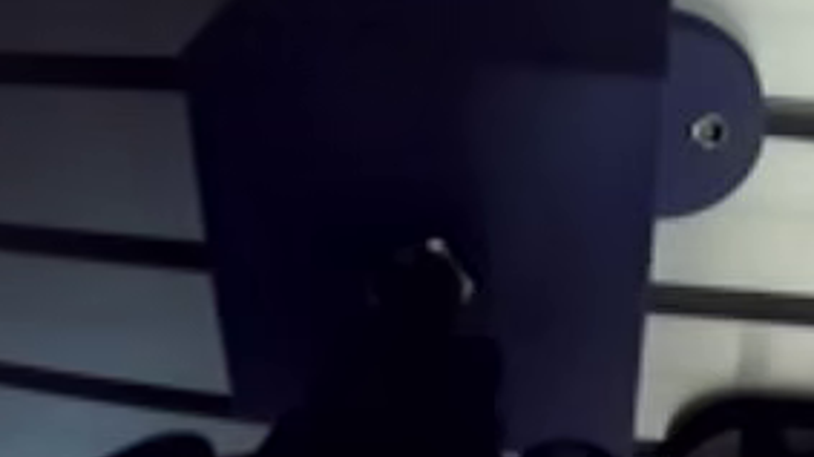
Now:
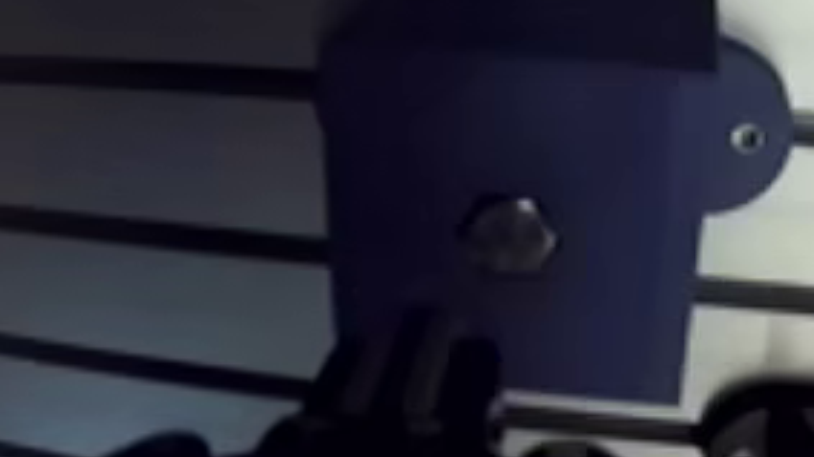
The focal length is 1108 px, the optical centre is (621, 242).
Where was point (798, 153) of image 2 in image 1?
[770, 146]
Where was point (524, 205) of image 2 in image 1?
[439, 234]
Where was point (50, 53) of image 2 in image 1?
out of view
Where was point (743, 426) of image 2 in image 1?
[714, 447]
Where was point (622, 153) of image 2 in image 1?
[554, 172]
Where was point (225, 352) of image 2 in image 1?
[143, 365]
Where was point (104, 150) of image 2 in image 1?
out of view
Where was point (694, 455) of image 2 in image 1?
out of view
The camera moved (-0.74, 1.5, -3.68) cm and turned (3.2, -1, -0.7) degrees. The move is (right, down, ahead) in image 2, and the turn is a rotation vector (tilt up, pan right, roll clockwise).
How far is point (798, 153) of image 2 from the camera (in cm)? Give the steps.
In image 1: (770, 146)
Lens distortion: small
Without the rotation = (770, 146) rotated by (-3.2, 1, 0.7) degrees = (790, 210)
Parallax in y = 210 - 153 = 57 px
Pixels from centre = 210 - 242 = -32 px
Depth = (focal length * move down - pixels from centre * move ahead) / parallax = (1108 * 1.5 - (-32) * (-3.68)) / 57 = (1662 - 117.76) / 57 = 1544.24 / 57 = 27.1 cm
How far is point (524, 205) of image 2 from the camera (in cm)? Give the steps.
In image 1: (439, 234)
Lens distortion: small
Without the rotation = (439, 234) rotated by (-3.2, 1, 0.7) degrees = (458, 294)
Parallax in y = 294 - 205 = 89 px
Pixels from centre = 294 - 242 = 52 px
Depth = (focal length * move down - pixels from centre * move ahead) / parallax = (1108 * 1.5 - 52 * (-3.68)) / 89 = (1662 - (-191.36)) / 89 = 1853.36 / 89 = 20.8 cm
